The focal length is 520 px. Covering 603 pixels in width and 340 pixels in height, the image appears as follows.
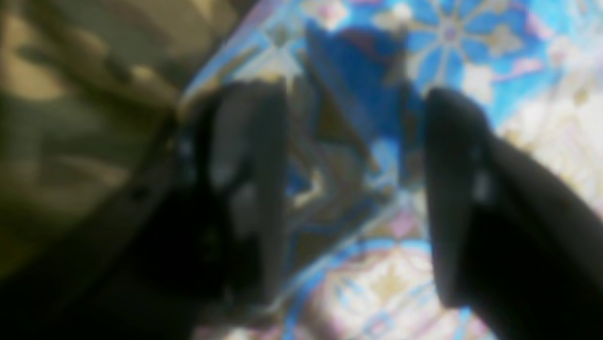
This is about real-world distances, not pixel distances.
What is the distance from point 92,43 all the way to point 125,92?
1.8 centimetres

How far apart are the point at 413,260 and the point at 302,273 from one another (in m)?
0.05

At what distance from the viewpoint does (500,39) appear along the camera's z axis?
18.9cm

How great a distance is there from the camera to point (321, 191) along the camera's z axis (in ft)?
0.66

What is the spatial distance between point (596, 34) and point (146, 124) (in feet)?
0.57

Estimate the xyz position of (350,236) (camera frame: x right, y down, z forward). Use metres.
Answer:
(0.020, 0.026, 0.210)

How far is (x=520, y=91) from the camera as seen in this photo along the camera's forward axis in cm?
19.9

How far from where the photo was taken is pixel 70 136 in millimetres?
177

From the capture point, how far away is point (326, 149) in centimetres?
19.4

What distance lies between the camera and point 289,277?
21.2cm

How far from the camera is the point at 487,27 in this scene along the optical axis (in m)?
0.19

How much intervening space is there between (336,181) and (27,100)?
0.11 metres

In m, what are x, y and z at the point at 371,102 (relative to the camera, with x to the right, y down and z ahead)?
(0.026, -0.025, 0.190)

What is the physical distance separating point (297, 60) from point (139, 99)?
0.176 feet

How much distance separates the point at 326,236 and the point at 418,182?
0.140 ft

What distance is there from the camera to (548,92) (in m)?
0.20

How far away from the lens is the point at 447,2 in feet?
0.59

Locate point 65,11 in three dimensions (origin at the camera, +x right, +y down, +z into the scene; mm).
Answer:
(-71, -48, 162)
